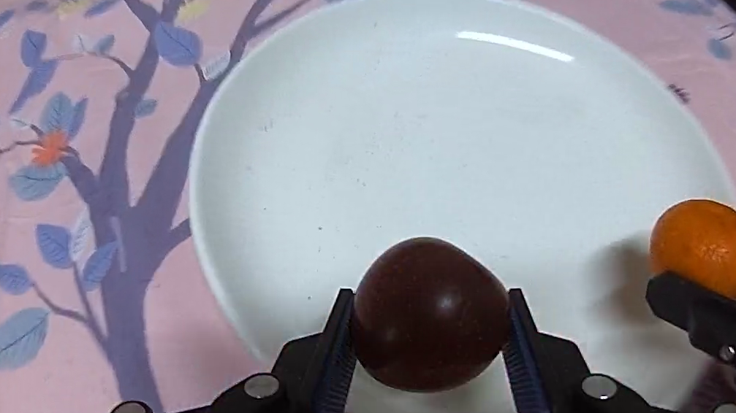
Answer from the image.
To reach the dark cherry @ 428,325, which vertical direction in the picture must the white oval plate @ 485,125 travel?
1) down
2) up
1) down
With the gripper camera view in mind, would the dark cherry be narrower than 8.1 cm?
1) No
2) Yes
2) Yes
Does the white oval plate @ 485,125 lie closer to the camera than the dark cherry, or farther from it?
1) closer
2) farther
2) farther
